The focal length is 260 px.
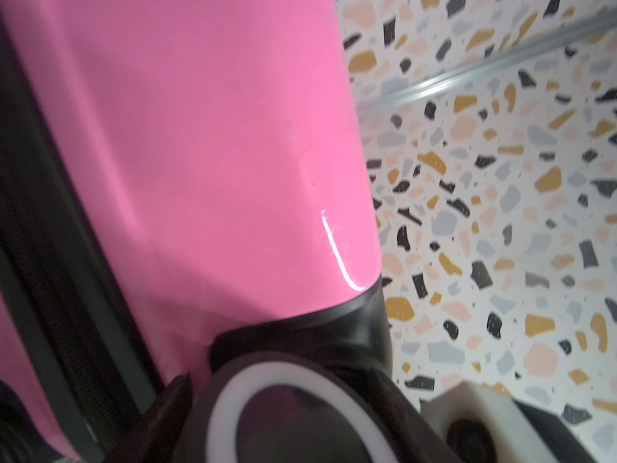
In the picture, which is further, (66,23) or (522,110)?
(522,110)

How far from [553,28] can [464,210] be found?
0.397 meters

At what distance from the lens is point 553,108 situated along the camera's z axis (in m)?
0.614

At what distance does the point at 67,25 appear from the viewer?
64 millimetres

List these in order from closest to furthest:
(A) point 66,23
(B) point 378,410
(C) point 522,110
1. (A) point 66,23
2. (B) point 378,410
3. (C) point 522,110

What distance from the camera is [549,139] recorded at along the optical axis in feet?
1.983

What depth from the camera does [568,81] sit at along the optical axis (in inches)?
24.36

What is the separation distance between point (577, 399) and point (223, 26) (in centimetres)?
74.3

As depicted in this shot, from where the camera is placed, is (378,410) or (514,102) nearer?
(378,410)

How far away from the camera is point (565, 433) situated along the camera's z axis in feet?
0.320

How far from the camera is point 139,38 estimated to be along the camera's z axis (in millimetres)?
68

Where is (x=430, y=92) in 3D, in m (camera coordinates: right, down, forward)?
(0.294, -0.319, 0.683)

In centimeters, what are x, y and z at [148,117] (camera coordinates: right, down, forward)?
(-4.7, -3.1, 7.1)

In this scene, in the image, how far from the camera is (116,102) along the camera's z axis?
6.9 centimetres

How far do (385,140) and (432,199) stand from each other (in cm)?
18.5

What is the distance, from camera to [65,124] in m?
0.069

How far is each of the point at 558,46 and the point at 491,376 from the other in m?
0.672

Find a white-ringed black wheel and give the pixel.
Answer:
(276, 409)
